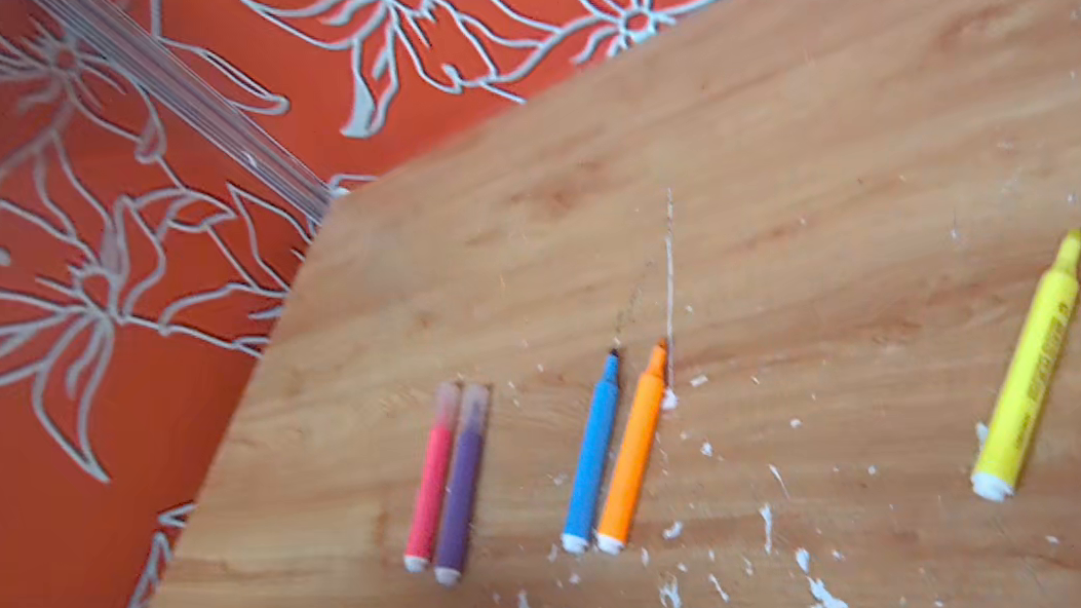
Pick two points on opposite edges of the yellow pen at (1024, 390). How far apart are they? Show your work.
Actual size ≈ 12.3 cm
Endpoints: (988, 499), (1080, 229)
Size in pixels = √((1080 − 988)² + (499 − 229)²) = 285 px
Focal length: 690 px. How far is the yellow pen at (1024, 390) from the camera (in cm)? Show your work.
Distance from the camera = focal length × actual size / size in pixels = 690 × 12.3 / 285 = 29.8 cm
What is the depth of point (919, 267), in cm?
35.4
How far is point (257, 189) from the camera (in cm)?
87.2
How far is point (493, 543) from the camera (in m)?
0.435
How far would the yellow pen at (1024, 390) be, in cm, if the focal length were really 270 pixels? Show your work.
Distance from the camera = focal length × actual size / size in pixels = 270 × 12.3 / 285 = 11.7 cm
